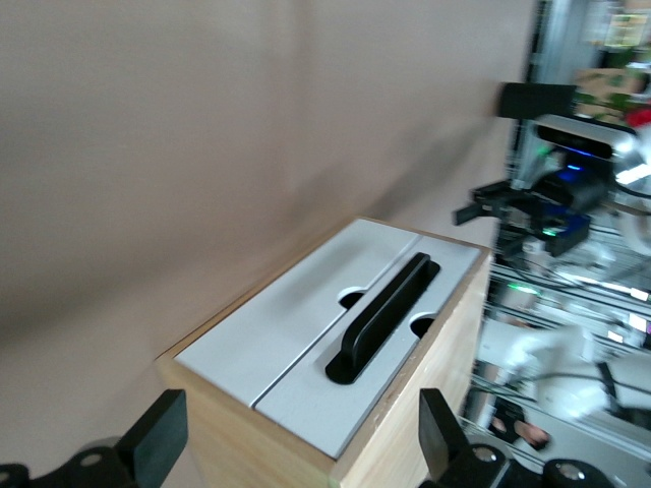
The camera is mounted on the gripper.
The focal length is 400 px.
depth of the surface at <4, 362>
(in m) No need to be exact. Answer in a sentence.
That's 0.27 metres.
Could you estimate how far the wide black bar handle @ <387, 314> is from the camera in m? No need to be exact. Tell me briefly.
About 0.37 metres from the camera.
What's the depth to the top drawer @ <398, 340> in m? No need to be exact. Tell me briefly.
0.37 metres.
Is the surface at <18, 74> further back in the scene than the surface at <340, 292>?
no
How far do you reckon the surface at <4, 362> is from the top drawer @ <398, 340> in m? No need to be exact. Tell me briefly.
0.30 metres
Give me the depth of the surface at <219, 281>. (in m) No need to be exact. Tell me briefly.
Close to 0.41 metres.
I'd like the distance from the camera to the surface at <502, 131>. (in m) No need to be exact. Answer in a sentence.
I'd say 1.27 metres.
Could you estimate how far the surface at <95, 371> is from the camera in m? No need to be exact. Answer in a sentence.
The camera is 0.32 metres from the surface at <95, 371>.
